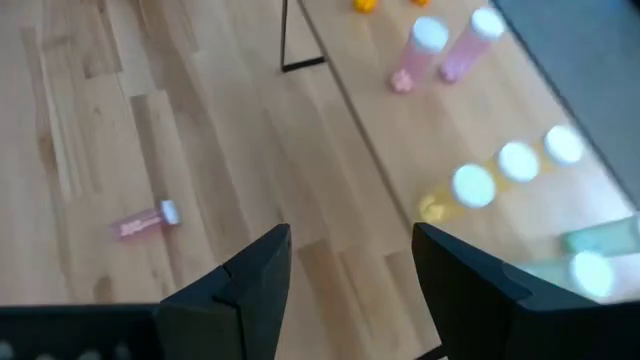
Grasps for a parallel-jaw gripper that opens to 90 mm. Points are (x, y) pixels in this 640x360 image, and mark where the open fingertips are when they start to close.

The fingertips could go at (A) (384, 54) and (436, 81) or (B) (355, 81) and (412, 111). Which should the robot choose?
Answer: A

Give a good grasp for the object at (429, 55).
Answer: [[388, 44], [440, 74]]

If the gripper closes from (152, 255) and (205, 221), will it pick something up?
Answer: No

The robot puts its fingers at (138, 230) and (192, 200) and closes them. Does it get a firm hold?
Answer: Yes

